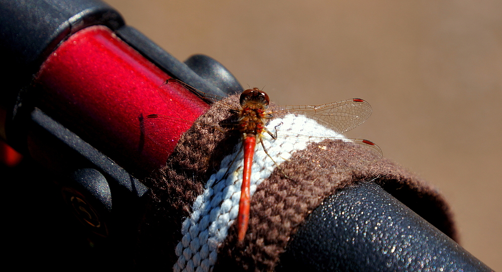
Input: How far from the camera would you say the red cylinder at (x=114, y=98) is, in centimetres? Format: JSON
Output: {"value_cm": 10.3}
